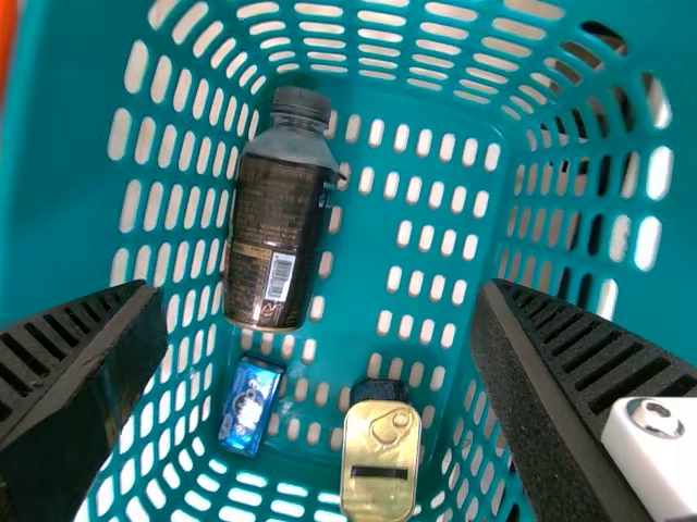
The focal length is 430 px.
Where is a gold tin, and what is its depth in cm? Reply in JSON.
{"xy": [381, 450], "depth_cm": 31.2}
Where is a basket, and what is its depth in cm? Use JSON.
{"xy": [436, 218], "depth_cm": 33.7}
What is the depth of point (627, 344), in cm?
8.2
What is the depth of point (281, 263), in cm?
28.0
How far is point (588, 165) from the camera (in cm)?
22.6
